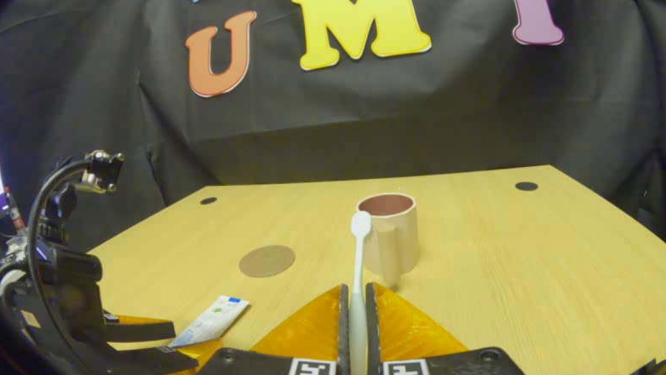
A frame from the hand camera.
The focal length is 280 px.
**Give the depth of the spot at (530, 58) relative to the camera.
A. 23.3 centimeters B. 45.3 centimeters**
B

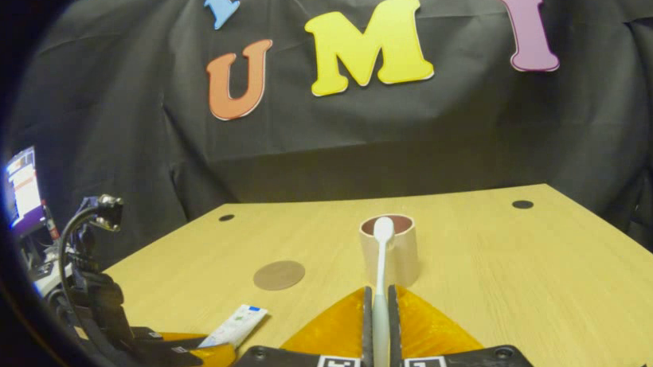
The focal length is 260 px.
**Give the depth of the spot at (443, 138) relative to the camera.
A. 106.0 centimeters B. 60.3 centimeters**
B

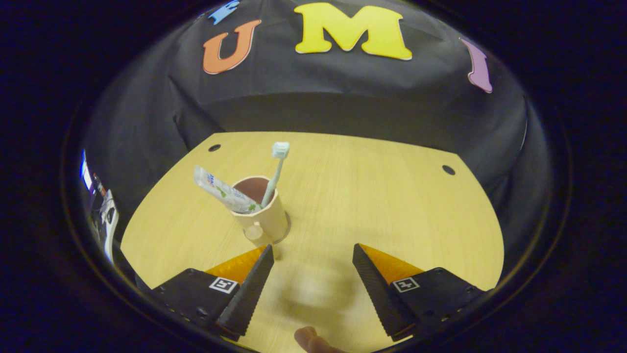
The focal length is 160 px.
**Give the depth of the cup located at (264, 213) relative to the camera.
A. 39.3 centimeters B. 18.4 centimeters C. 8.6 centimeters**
B

